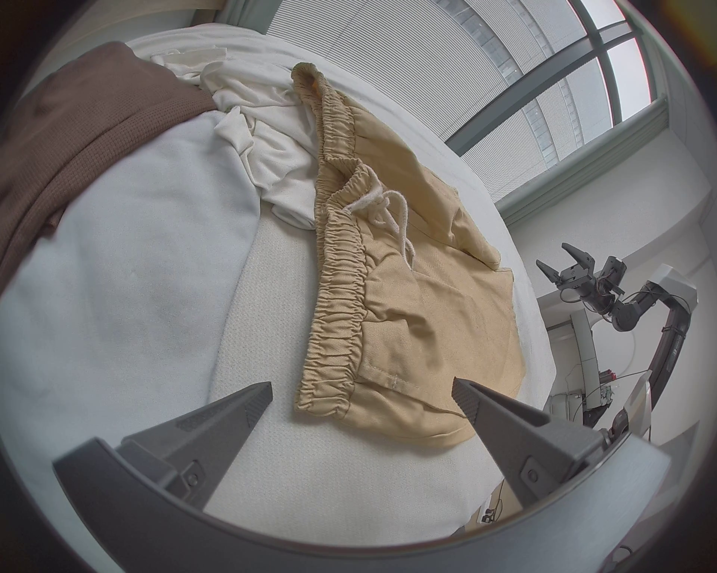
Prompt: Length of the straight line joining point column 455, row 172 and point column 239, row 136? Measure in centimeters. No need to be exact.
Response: 74cm.

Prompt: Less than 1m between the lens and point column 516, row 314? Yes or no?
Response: Yes.

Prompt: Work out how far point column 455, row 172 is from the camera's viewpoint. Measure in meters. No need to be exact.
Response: 0.61m.

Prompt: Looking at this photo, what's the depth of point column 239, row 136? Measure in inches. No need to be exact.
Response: 4in.

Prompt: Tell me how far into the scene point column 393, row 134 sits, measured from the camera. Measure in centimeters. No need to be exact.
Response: 15cm.

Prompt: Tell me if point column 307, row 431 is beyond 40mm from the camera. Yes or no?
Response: Yes.

